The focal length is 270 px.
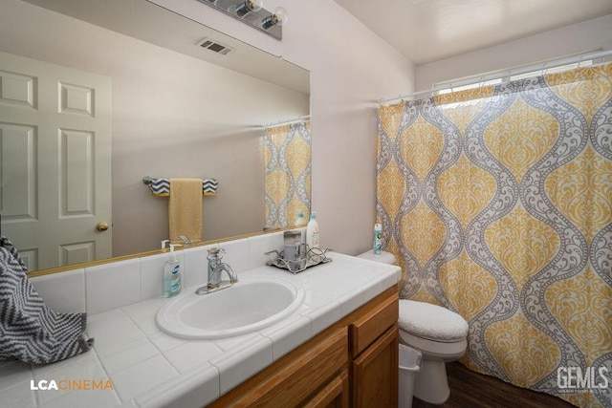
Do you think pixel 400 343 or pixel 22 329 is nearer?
pixel 22 329

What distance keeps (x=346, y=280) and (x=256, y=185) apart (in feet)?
1.97

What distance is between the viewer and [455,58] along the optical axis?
254 centimetres

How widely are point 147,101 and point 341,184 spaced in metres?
1.19

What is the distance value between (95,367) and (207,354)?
0.23 meters

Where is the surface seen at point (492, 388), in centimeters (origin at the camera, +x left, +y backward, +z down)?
(-112, -165, 111)

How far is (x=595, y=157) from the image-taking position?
1.39m

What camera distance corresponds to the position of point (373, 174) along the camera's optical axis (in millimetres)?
2135

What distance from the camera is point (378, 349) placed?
1.09 metres

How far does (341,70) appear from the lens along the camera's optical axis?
1.79 meters

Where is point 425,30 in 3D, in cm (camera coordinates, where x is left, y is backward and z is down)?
(-90, -207, -131)

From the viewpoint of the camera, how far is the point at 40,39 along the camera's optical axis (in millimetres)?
770

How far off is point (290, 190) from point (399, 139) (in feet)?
3.33

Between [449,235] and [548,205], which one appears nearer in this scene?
[548,205]

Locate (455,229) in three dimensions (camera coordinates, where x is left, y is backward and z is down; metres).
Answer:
(-0.98, -1.80, 0.17)

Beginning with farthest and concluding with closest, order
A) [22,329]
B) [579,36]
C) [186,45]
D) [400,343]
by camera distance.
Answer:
1. [579,36]
2. [400,343]
3. [186,45]
4. [22,329]

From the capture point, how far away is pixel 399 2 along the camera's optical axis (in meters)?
1.74

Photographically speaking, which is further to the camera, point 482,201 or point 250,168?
point 482,201

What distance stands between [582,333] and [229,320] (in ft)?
5.95

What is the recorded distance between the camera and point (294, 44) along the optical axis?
1459mm

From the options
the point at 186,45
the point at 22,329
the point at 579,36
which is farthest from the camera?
the point at 579,36

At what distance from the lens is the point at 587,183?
141cm

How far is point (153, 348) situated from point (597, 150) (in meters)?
2.07
